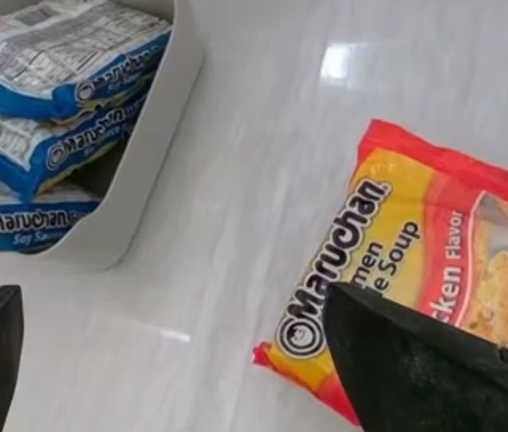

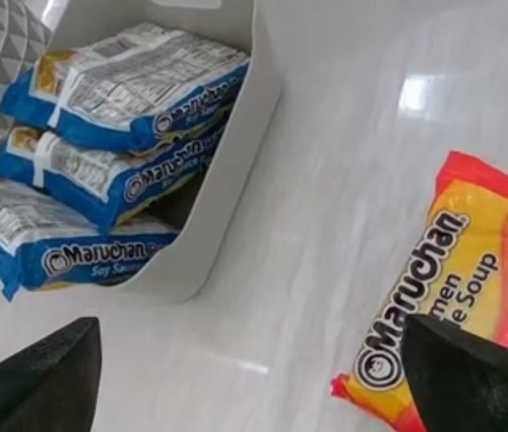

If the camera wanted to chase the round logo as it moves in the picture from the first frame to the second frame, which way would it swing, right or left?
right
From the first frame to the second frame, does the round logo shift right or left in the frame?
right
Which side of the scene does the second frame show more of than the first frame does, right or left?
left
